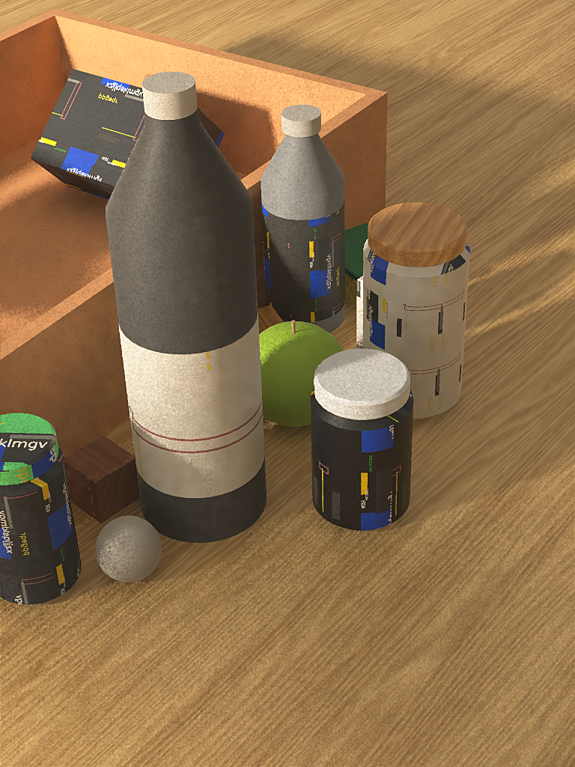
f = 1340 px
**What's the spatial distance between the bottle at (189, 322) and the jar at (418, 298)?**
204 mm.

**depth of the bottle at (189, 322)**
794 mm.

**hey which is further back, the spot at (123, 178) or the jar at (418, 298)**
The jar at (418, 298).

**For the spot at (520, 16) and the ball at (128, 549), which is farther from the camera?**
The spot at (520, 16).

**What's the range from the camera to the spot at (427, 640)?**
824 mm.

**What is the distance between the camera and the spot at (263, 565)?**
881 mm.

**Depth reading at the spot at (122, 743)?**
766 mm.

